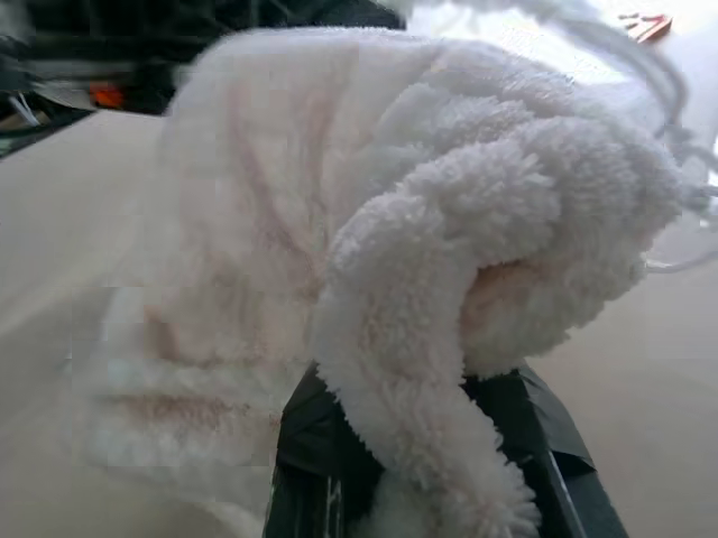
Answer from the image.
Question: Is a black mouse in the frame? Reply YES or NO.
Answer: NO.

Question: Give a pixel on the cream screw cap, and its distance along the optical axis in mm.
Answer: Cream screw cap not visible.

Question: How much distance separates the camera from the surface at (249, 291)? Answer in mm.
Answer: About 103 mm.

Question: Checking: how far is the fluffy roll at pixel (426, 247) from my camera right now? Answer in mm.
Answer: About 55 mm.

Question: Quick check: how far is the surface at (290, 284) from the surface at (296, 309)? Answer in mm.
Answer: About 6 mm.

